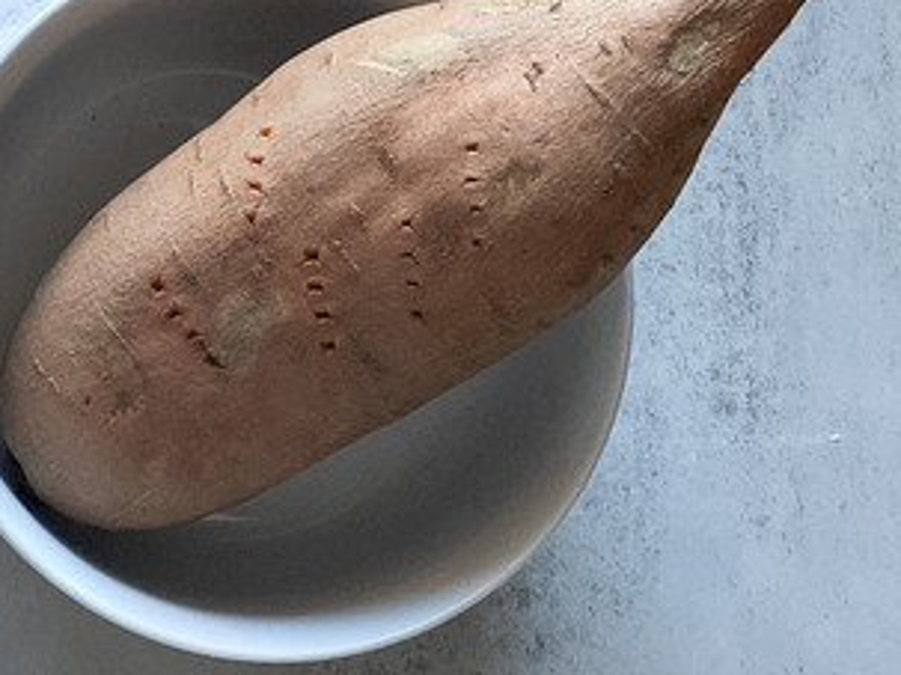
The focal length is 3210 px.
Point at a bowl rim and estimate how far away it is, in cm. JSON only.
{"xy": [7, 501], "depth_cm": 65.8}
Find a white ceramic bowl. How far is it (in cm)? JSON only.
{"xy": [337, 509], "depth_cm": 70.1}
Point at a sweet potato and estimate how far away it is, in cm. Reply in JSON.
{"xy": [382, 230], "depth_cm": 60.8}
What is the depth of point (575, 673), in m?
0.721
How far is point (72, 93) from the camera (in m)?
0.703
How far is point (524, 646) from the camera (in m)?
0.721
